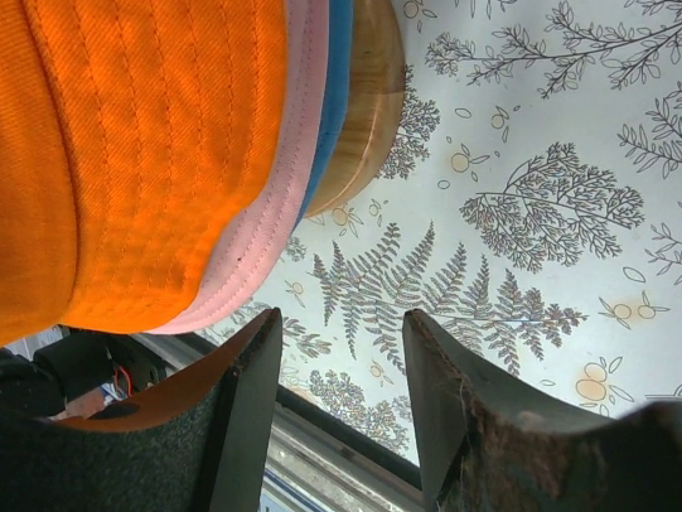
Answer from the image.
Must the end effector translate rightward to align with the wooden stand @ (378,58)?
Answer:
Yes
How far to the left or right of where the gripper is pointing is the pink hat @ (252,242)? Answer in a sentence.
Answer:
The TCP must translate sideways to align with the pink hat @ (252,242), by 1.3 inches to the left.
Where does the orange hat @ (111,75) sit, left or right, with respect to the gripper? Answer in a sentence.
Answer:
To line up with the orange hat @ (111,75), the gripper must shift left.
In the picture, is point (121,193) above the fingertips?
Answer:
Yes.
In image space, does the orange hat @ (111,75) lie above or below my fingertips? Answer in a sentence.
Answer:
In the 2D image, the orange hat @ (111,75) is above the fingertips.
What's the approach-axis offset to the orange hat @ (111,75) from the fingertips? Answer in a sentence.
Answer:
In the pointing direction, the distance still to close between the jaws and the orange hat @ (111,75) is 0.8 inches.
